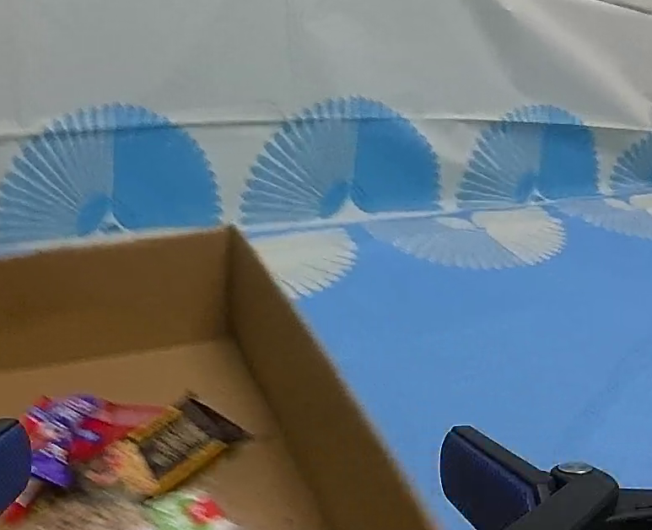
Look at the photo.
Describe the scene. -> An open cardboard box holding a small pile of colourful wrapped snacks sits on a blue surface. The covering has a border of blue and white fan-like shell shapes, with a pale area behind it. Dark gripper fingers show at the left and right edges.
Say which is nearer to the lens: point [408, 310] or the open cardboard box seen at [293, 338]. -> Going with the open cardboard box seen at [293, 338].
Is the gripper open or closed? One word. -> Open
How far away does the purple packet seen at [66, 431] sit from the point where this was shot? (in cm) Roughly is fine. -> 38 centimeters from the camera.
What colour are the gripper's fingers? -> Black and dark blue
